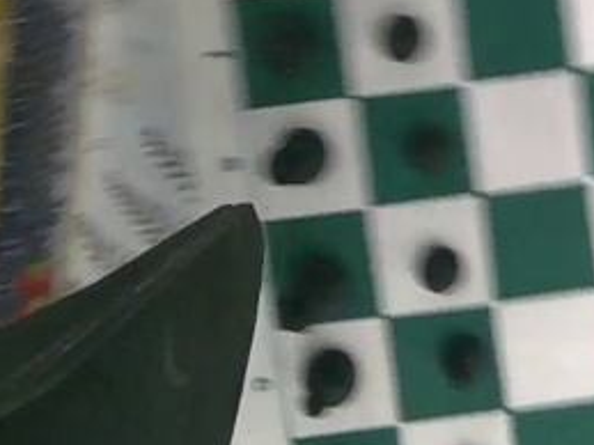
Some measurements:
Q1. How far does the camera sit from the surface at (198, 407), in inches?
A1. 5.0

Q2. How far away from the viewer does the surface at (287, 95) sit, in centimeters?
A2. 33.2

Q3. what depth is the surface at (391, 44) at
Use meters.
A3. 0.322

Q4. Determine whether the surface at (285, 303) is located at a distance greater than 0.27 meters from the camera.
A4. Yes.

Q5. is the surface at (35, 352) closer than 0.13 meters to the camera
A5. Yes.

